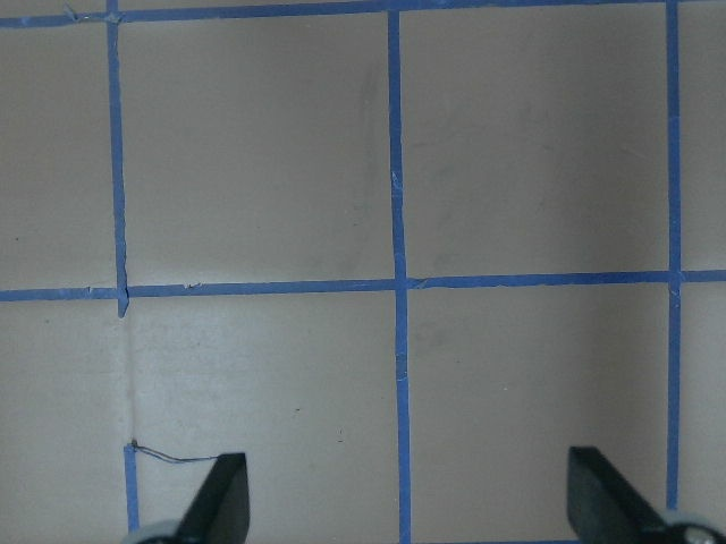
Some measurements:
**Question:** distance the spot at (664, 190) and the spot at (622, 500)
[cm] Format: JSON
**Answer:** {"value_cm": 41.2}

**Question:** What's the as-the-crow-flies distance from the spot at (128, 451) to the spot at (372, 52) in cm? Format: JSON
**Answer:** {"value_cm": 41.4}

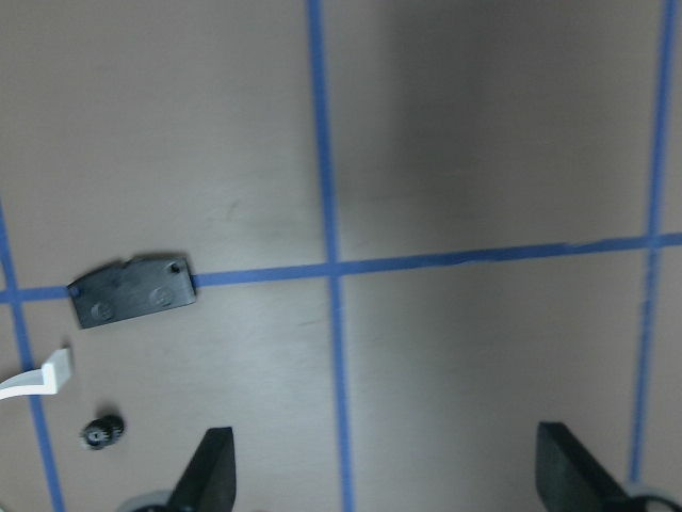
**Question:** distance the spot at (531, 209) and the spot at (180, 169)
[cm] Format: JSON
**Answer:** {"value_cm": 29.2}

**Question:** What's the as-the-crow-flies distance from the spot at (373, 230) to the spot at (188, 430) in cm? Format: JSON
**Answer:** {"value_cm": 24.4}

